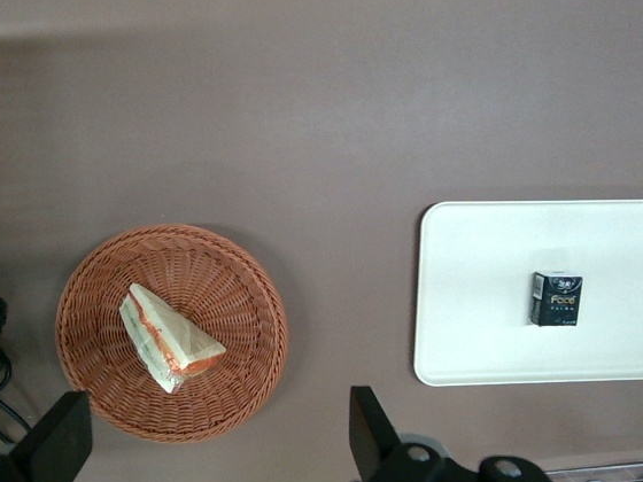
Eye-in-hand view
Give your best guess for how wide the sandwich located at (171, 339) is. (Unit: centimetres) 7.3 centimetres
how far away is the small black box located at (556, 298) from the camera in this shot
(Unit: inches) 23.7 inches
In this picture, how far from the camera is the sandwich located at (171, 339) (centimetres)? 51.3 centimetres
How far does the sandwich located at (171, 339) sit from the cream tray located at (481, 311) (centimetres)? 42.8 centimetres
